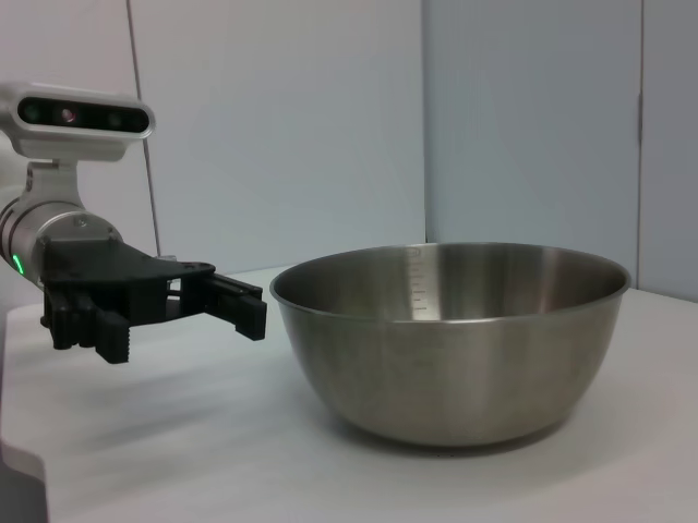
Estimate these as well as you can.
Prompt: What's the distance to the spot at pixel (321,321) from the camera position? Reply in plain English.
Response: About 35.5 centimeters.

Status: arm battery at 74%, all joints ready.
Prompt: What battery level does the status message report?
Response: The arm battery is at 74%.

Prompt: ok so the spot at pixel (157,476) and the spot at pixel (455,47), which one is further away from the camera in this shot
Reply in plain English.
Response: The spot at pixel (455,47) is more distant.

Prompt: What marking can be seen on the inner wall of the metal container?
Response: There is a vertical scale of short measuring lines on it.

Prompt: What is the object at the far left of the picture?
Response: It is a robot arm with a black gripper and a camera mounted on top.

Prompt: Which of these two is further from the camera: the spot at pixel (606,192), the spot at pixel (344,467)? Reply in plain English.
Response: Looks like the spot at pixel (606,192).

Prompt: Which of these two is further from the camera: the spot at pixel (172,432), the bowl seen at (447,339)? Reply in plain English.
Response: The farther one is the spot at pixel (172,432).

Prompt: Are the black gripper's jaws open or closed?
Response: Open

